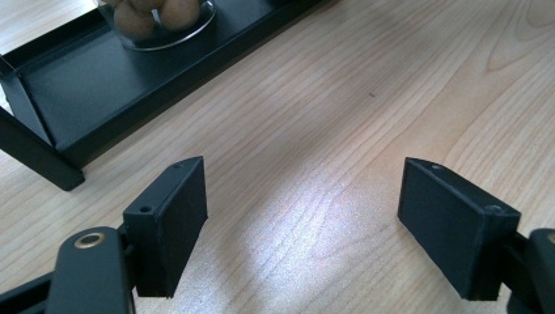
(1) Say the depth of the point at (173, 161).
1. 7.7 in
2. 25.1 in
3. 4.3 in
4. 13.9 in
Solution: 1
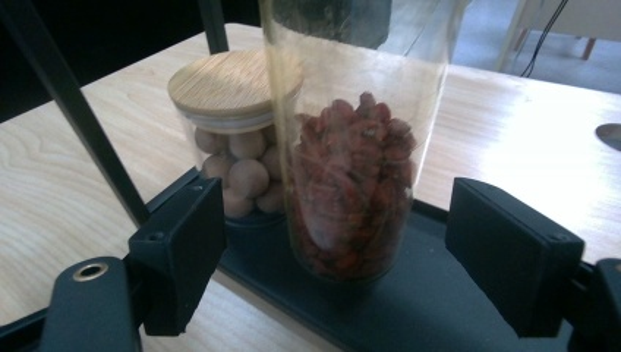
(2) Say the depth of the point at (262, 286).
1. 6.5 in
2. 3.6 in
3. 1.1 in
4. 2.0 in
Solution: 1
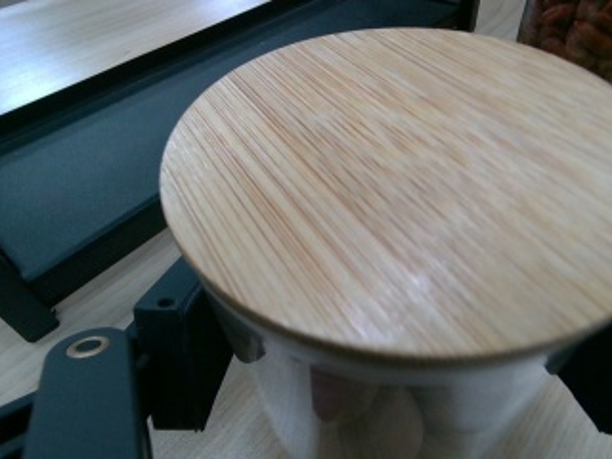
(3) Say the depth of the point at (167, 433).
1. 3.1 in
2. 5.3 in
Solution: 2
